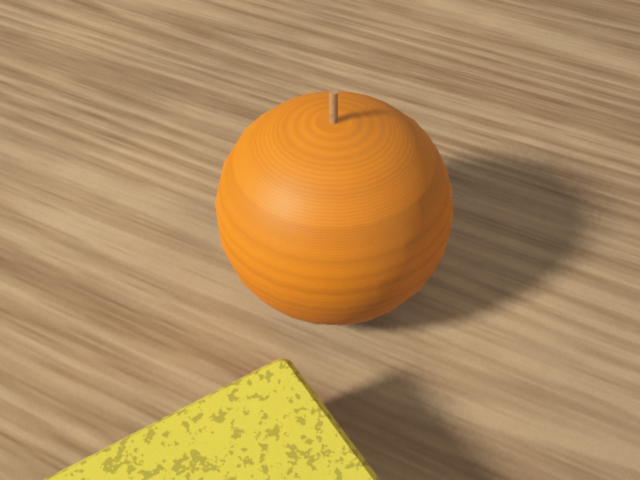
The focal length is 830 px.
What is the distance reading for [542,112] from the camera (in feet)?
1.12

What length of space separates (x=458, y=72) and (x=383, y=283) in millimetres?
163

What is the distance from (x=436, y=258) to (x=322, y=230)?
0.134 feet

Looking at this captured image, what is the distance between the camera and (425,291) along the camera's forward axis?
10.87 inches

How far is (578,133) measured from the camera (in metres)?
0.33

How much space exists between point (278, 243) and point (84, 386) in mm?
79

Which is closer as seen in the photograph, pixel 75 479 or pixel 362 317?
pixel 75 479

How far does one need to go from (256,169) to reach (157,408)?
0.08 meters

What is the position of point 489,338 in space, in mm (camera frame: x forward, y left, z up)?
(262, -54, -31)

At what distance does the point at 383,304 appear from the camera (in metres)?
0.24

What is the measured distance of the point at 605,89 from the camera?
35.3 cm

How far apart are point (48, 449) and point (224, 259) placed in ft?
0.28

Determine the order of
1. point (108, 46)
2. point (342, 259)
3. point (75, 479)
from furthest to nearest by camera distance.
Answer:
point (108, 46) > point (342, 259) > point (75, 479)

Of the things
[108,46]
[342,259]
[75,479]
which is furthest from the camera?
[108,46]

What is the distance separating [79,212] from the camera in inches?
12.01

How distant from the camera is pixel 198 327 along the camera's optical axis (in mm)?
267

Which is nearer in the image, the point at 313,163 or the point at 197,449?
the point at 197,449

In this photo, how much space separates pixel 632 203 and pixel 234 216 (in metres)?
0.16

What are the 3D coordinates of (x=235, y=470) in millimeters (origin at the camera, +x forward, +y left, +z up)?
(196, 20, -55)

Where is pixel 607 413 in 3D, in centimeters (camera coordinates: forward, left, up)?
(24.2, -8.4, -5.1)

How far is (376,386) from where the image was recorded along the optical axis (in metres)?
0.25

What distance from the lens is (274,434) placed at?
0.666 ft

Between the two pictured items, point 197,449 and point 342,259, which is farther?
point 342,259
